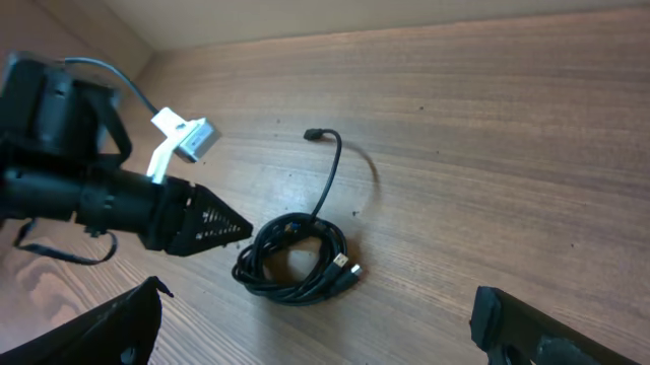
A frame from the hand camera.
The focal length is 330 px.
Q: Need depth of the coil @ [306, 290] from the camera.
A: Depth: 35.4 centimetres.
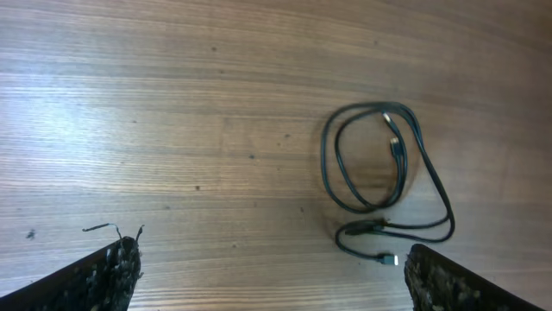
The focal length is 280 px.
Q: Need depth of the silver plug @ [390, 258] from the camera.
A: Depth: 42.0 centimetres.
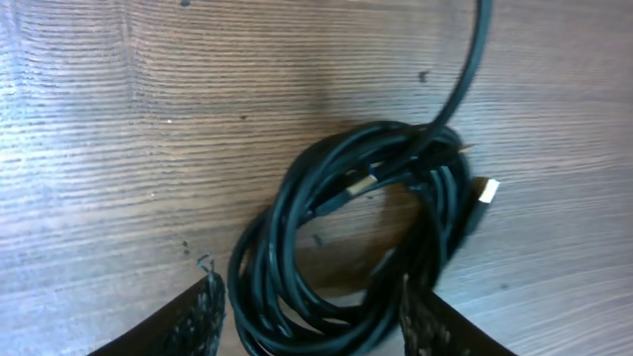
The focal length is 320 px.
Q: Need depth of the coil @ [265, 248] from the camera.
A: Depth: 13.4 centimetres.
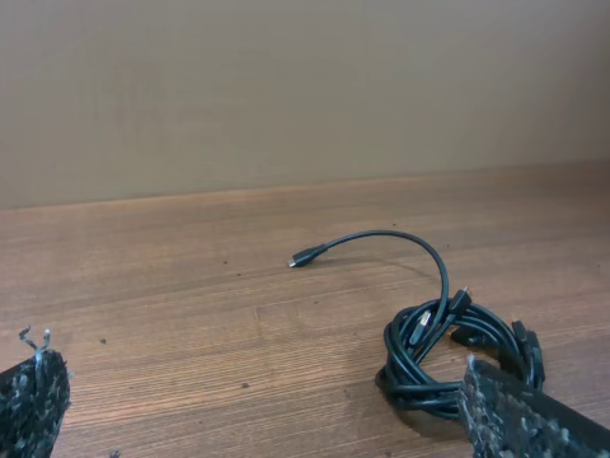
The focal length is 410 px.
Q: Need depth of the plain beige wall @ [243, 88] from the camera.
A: Depth: 56.8 centimetres.
